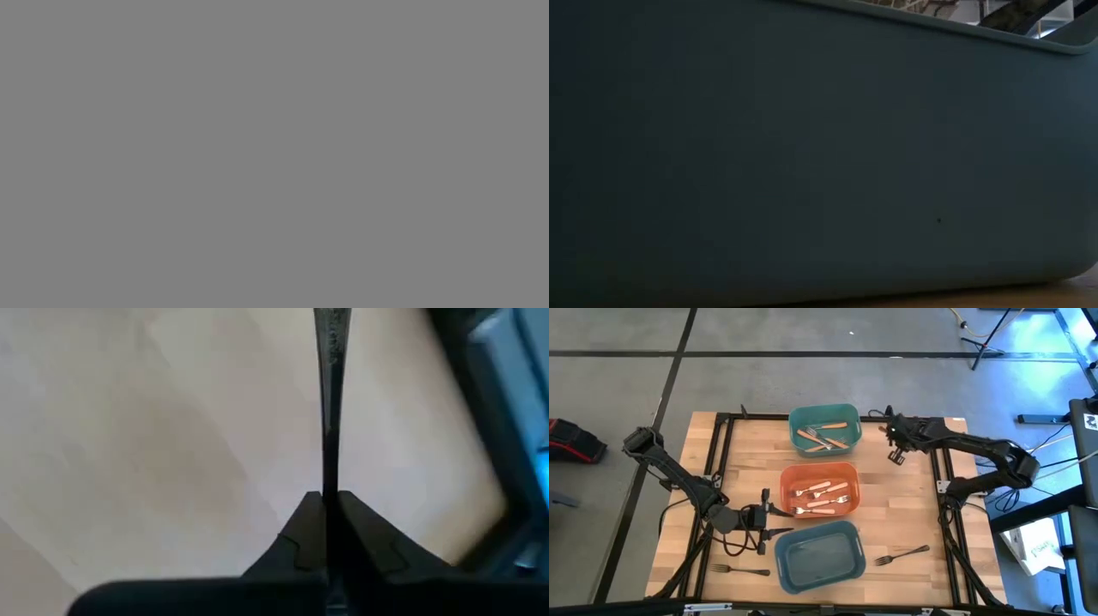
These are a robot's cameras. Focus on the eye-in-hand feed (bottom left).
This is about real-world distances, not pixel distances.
<question>How far from pixel <74, 586> is pixel <75, 406>?</question>
<answer>~8.1 cm</answer>
<question>In three-dimensional space, how far apart are pixel <268, 405> and pixel <474, 520>?</question>
<answer>I'd say 18.3 cm.</answer>
<question>Tell me how much more distant pixel <474, 520> is than pixel <268, 405>.</question>
<answer>My estimate is 6.6 cm.</answer>
<question>Please compute the straight-line distance between pixel <43, 543> and pixel <508, 497>.</question>
<answer>About 30.5 cm.</answer>
<question>Answer this for the image: pixel <508, 497> closer to the camera than pixel <75, 406>?</question>
<answer>No</answer>
